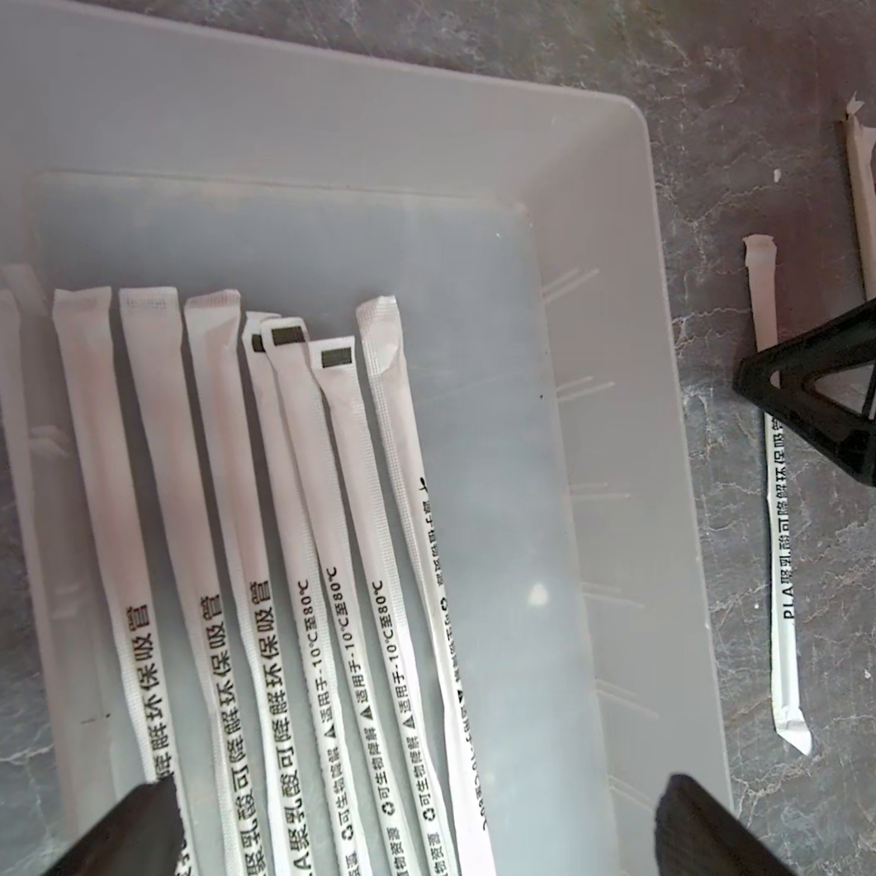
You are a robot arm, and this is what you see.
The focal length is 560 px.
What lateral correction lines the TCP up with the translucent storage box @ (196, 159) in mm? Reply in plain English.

It comes to 64 mm left.

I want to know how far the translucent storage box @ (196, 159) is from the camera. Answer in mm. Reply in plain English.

I'd say 164 mm.

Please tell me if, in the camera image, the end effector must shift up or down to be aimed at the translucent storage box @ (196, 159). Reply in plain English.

That's a move up.

